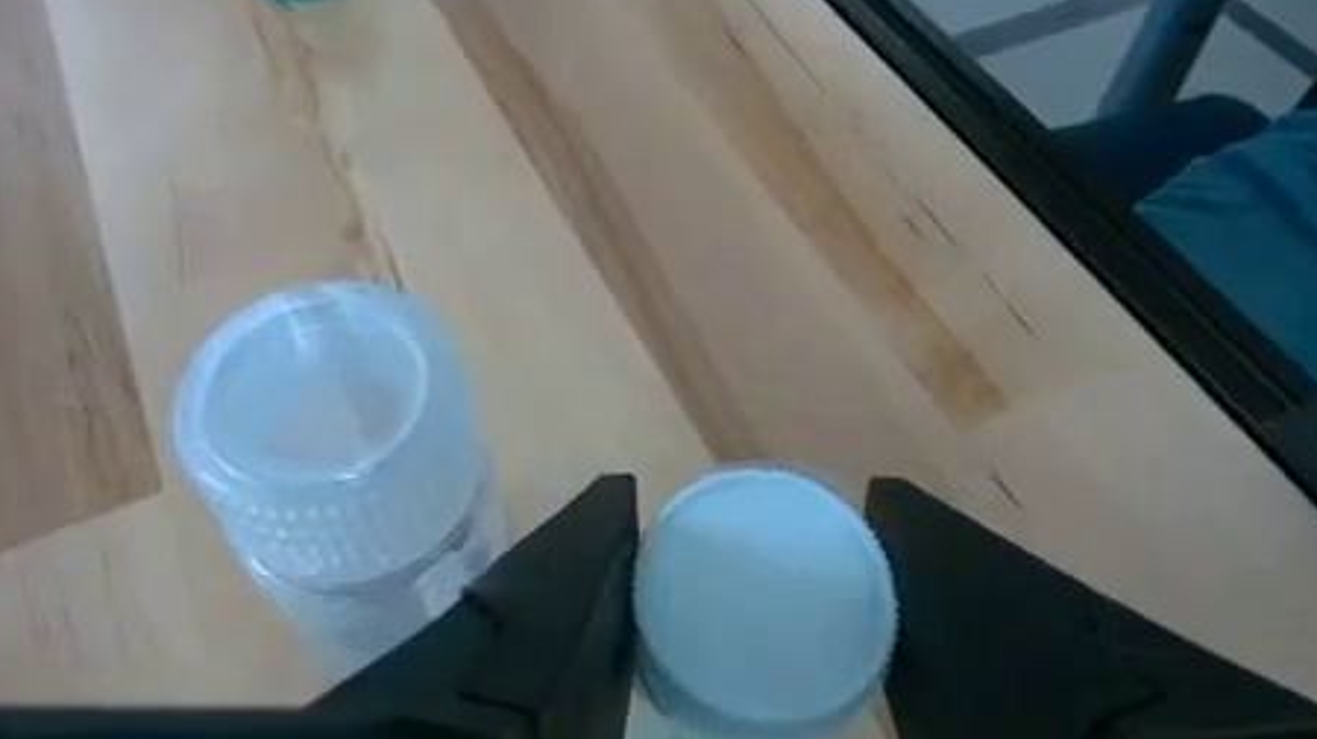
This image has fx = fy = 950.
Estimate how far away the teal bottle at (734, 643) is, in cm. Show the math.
Physical size ≈ 2.4 cm
Edge pixels: (639, 639), (894, 650)
Size in the image = √((894 - 639)² + (650 - 639)²) = 255 px
Depth = focal length × physical size / size in the image = 950 × 2.4 / 255 = 8.9 cm
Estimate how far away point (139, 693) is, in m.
0.141
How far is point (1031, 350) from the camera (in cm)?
18.7
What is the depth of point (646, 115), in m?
0.220
